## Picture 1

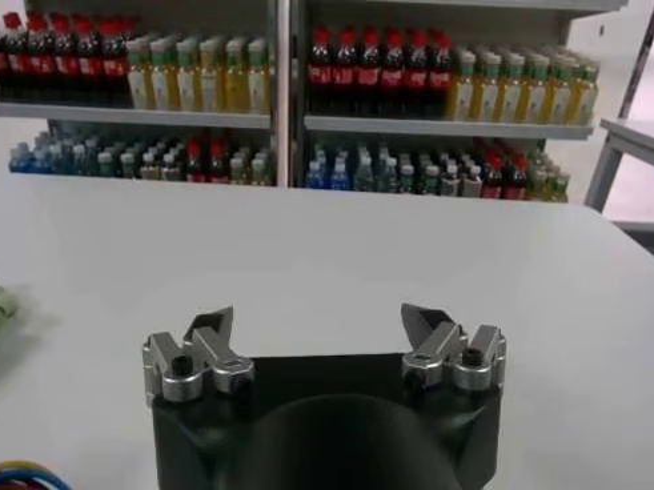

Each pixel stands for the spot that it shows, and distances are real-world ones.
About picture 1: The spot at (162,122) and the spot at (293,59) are 0.45 m apart.
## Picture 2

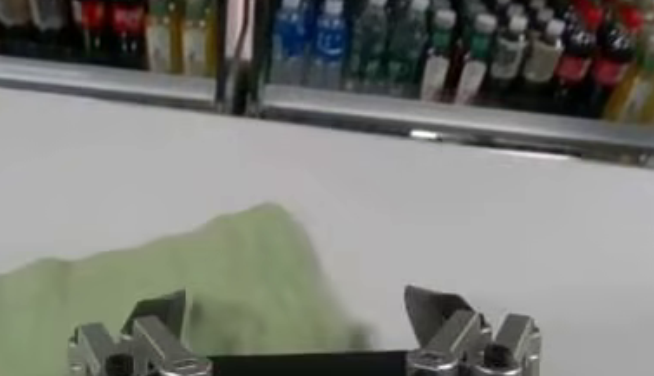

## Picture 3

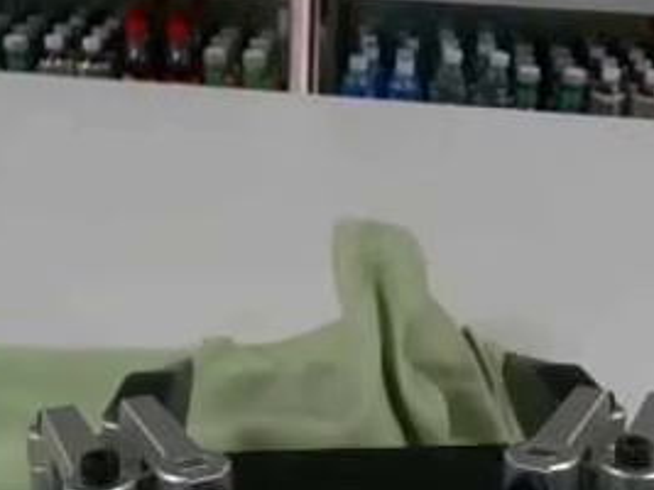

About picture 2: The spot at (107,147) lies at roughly 0.30 m from the camera.
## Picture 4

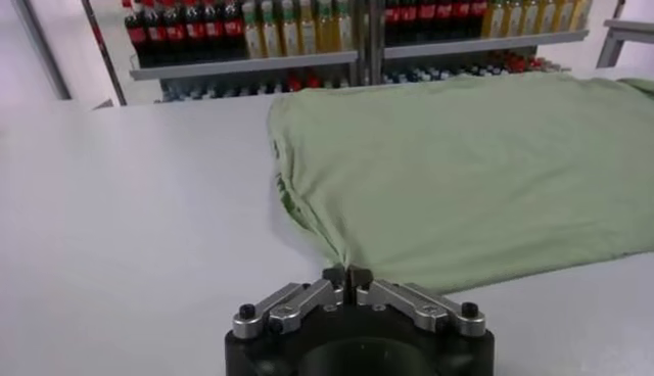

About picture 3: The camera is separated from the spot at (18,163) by 0.50 m.
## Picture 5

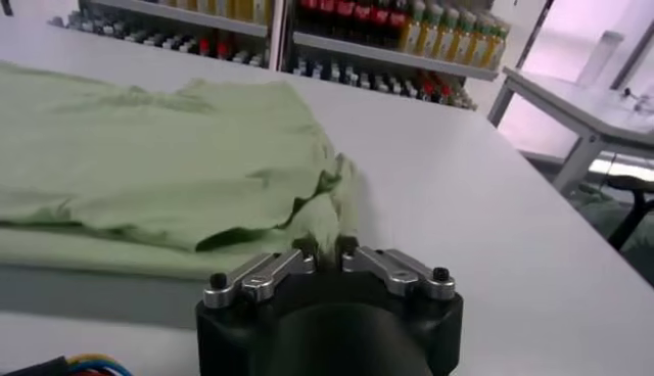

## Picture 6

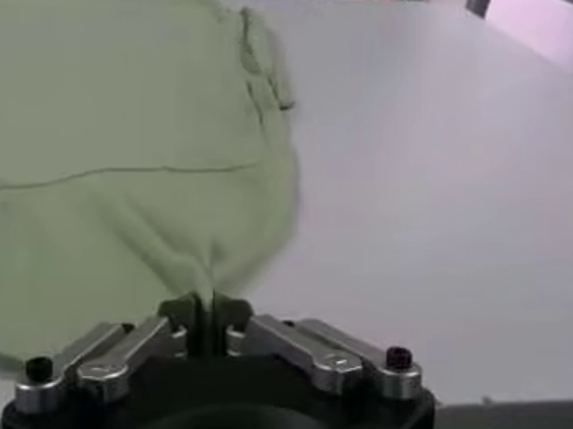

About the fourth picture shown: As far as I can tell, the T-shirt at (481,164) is 0.36 m from the camera.
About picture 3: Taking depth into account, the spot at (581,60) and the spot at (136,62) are 0.82 m apart.
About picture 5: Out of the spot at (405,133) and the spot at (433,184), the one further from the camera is the spot at (405,133).
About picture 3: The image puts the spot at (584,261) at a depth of 0.41 m.
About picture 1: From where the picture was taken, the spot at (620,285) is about 0.41 m away.
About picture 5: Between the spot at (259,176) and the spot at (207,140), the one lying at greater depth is the spot at (207,140).
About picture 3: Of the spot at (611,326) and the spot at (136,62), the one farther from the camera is the spot at (136,62).
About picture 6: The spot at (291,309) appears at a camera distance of 0.24 m.
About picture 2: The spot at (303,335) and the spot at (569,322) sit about 0.12 m from each other.
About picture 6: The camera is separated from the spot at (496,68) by 0.53 m.
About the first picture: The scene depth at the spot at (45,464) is 0.23 m.
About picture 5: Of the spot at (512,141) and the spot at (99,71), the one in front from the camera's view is the spot at (99,71).
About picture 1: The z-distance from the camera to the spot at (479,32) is 1.52 m.
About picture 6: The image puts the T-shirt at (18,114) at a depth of 0.35 m.
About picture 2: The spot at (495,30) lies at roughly 1.14 m from the camera.
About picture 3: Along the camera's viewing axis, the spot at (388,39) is 1.54 m out.
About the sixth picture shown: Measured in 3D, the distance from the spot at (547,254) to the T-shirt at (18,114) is 0.33 m.
